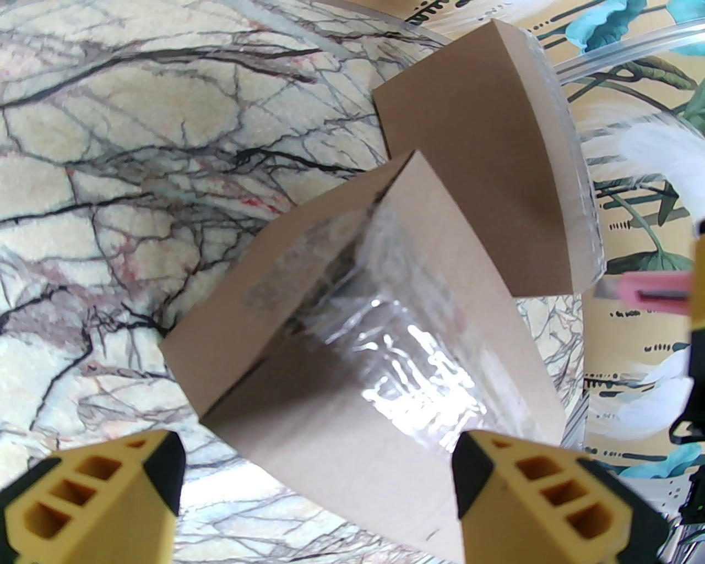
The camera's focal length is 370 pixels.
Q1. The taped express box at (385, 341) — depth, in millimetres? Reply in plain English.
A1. The taped express box at (385, 341) is at a depth of 113mm.

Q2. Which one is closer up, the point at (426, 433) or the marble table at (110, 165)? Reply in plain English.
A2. Of the point at (426, 433) and the marble table at (110, 165), the camera is closer to the point at (426, 433).

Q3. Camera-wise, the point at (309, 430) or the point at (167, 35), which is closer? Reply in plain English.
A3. Between the point at (309, 430) and the point at (167, 35), the one more in the foreground is the point at (309, 430).

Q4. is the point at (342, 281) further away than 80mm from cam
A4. Yes

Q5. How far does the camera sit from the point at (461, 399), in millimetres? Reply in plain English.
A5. The range from the camera to the point at (461, 399) is 132mm.

